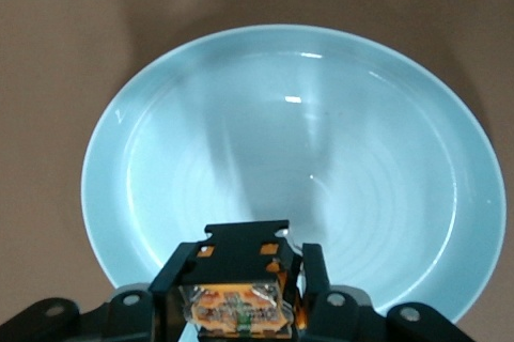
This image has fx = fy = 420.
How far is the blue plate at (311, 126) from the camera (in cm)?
17.4
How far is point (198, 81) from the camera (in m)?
0.171
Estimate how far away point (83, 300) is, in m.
0.243
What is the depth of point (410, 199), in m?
0.187
